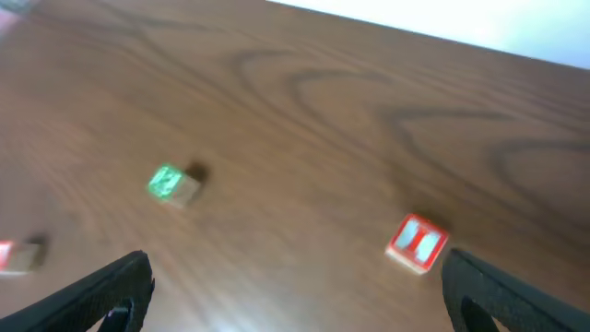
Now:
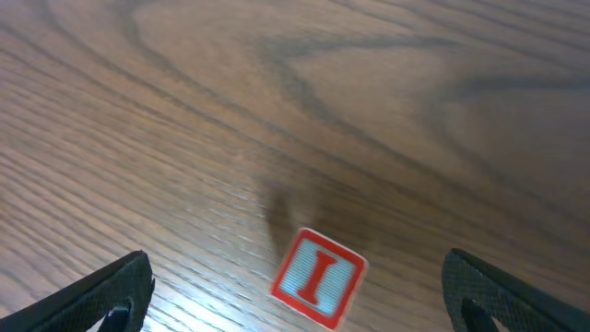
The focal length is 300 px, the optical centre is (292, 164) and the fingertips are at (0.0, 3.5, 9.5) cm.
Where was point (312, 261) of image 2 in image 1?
[415, 231]
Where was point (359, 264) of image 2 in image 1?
[444, 236]
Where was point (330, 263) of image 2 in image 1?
[426, 234]
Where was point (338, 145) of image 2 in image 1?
[429, 173]
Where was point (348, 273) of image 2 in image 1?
[436, 240]
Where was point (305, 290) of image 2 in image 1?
[410, 246]
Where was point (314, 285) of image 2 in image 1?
[415, 245]
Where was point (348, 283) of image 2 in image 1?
[435, 246]
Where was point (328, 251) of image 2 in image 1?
[425, 227]
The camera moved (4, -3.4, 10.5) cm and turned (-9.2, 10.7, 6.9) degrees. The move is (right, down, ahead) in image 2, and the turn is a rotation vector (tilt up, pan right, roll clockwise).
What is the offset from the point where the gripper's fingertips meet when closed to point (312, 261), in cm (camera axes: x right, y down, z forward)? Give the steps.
Same point in image 1: (415, 231)
Lens distortion: small
Without the rotation = (415, 231) rotated by (9.2, -10.7, -6.9) degrees = (356, 169)
Shift in y = 169 - 261 = -92 px
Pixels from centre = 169 - 164 = 5 px
Depth = (focal length * move down - pixels from centre * move ahead) / shift = (300 * (-3.4) - 5 * 10.5) / (-92) = (-1020 - 52.5) / (-92) = -1072.5 / (-92) = 11.7 cm
Right of the camera = (x - centre x) * depth / focal length = (312 - 292) * 11.7 / 300 = 0.8 cm
Down from the camera = (y - centre y) * depth / focal length = (261 - 164) * 11.7 / 300 = 3.8 cm
From the fingertips = (right, down, depth) - fingertips = (0.8, 3.8, 11.7) - (0.0, 3.5, 9.5) = (0.8, 0.3, 2.2) cm
Would closing now pinch that exact spot? no
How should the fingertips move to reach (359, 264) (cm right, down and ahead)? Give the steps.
Same point in image 1: (444, 236)
Lens distortion: small
Without the rotation = (444, 236) rotated by (9.2, -10.7, -6.9) degrees = (381, 169)
Shift in y = 169 - 264 = -95 px
Pixels from centre = 169 - 164 = 5 px
Depth = (focal length * move down - pixels from centre * move ahead) / shift = (300 * (-3.4) - 5 * 10.5) / (-95) = (-1020 - 52.5) / (-95) = -1072.5 / (-95) = 11.3 cm
Right of the camera = (x - centre x) * depth / focal length = (359 - 292) * 11.3 / 300 = 2.5 cm
Down from the camera = (y - centre y) * depth / focal length = (264 - 164) * 11.3 / 300 = 3.8 cm
From the fingertips = (right, down, depth) - fingertips = (2.5, 3.8, 11.3) - (0.0, 3.5, 9.5) = (2.5, 0.3, 1.8) cm
Would closing now pinch that exact spot? no
